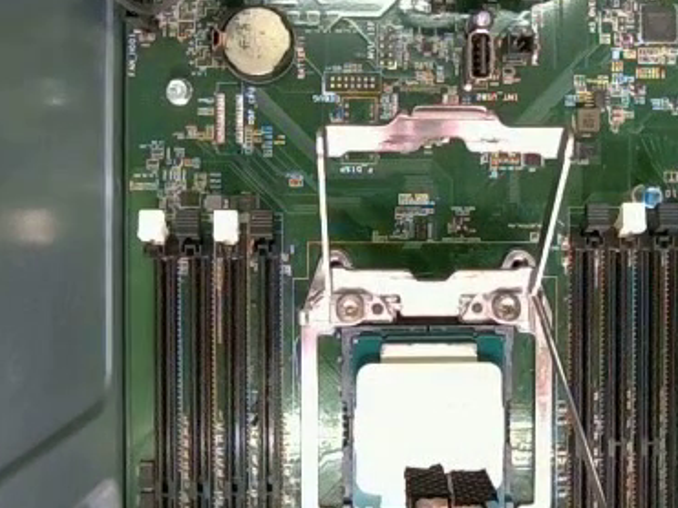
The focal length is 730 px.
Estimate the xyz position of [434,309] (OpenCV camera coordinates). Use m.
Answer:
(0.028, 0.016, 0.212)

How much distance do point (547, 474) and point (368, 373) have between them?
64 millimetres

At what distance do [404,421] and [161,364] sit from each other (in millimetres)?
74

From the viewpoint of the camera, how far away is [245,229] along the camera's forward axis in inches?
8.42

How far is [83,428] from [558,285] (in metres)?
0.140

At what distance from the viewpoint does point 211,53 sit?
21.7 cm

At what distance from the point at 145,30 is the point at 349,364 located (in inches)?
4.61

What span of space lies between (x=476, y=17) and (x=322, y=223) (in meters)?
0.075

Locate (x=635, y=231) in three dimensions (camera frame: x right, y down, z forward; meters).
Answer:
(0.084, -0.006, 0.199)

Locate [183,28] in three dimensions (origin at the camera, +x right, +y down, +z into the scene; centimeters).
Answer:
(-4.6, -6.8, 21.9)

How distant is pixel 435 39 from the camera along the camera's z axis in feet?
0.705

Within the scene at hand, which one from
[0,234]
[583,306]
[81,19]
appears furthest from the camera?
[583,306]

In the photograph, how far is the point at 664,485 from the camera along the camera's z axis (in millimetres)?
215

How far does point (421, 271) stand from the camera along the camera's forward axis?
0.218 meters

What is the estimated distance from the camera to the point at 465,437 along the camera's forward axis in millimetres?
211

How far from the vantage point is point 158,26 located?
8.62 inches

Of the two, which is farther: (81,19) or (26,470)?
(81,19)

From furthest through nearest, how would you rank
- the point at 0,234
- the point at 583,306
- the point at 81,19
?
the point at 583,306 → the point at 81,19 → the point at 0,234

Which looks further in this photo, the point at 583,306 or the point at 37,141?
the point at 583,306

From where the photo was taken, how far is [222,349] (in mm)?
220

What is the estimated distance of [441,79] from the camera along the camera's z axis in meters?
0.216

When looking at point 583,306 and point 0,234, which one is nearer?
point 0,234

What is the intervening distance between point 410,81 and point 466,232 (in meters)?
0.049
